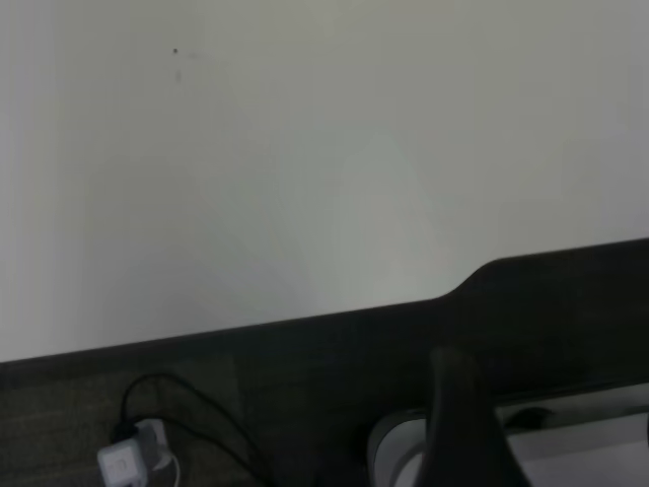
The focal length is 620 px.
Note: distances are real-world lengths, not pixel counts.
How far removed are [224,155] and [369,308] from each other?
174mm

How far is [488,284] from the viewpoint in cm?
130.4

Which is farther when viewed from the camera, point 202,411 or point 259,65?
point 202,411

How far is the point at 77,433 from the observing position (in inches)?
47.86

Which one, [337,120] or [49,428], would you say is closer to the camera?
[337,120]

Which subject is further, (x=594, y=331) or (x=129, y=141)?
(x=594, y=331)

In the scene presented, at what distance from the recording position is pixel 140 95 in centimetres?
51.2

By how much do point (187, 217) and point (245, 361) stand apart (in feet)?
2.586

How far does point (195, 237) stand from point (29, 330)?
146mm

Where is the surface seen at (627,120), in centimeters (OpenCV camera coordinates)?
(25.2, -11.2, 53.5)

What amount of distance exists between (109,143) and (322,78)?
0.183 metres

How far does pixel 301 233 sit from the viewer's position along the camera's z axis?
510 mm

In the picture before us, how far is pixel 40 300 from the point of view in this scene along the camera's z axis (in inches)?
19.45

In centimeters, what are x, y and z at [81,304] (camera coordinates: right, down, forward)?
(-19.8, 4.3, 49.5)

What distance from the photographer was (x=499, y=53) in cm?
53.2

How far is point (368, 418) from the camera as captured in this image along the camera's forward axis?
1.262 meters

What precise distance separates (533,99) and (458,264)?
0.155m

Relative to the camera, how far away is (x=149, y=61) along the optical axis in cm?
51.5

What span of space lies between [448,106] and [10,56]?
0.361 m

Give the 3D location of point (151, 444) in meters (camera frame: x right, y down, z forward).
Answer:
(-0.337, 0.364, 1.174)

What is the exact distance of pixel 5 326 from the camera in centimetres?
49.1
